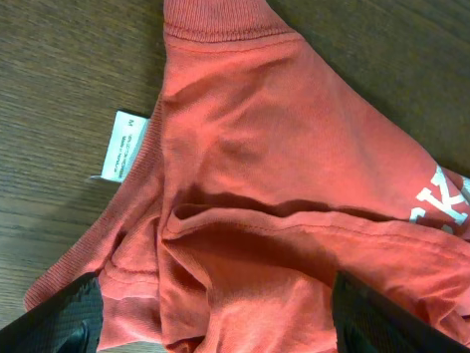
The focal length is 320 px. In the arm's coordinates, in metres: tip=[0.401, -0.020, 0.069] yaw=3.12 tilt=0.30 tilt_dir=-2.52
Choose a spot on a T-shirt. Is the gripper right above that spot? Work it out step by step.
T-shirt: at (283, 191)
Where the gripper would land: (187, 213)
Error right in the image ≈ 0.051 m
Error up in the image ≈ 0.005 m
Image right, in the arm's axes = (cos(yaw), sin(yaw)) = (cos(3.12), sin(3.12)) = (-1.000, 0.022)
Image up, in the arm's axes = (-sin(yaw), cos(yaw)) = (-0.022, -1.000)
Move = error right × image right + error up × image up = 0.051 × (-1.000, 0.022) + 0.005 × (-0.022, -1.000) = (-0.051, -0.004) m
Target = tip + move = (0.401, -0.020) + (-0.051, -0.004) = (0.350, -0.024) m
Length of the move = √((-0.051)² + (-0.004)²) = 0.051 m
Lined up (within 0.02 m)? 0.051 ≥ 0.02, so no
